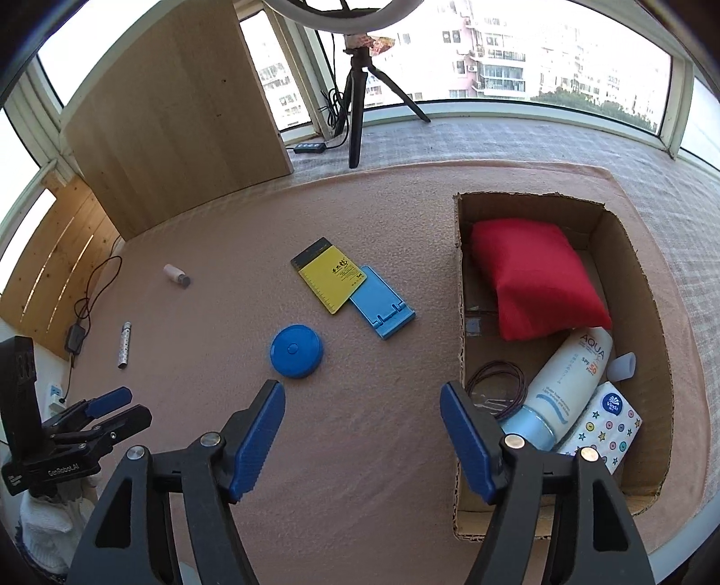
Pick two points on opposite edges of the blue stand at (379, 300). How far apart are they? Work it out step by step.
True span ~ 3.7 cm
Edges: (363, 316), (392, 288)
Span in pixels = sqrt((392 - 363)**2 + (316 - 288)**2) = 40 px
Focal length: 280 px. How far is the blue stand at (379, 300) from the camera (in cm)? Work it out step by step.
Depth = focal length * true span / span in pixels = 280 * 3.7 / 40 = 25.9 cm
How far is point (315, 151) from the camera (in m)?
0.439
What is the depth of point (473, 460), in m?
0.073
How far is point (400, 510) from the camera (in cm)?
17.0
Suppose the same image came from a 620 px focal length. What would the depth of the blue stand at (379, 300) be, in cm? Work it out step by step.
Depth = focal length * true span / span in pixels = 620 * 3.7 / 40 = 57.4 cm
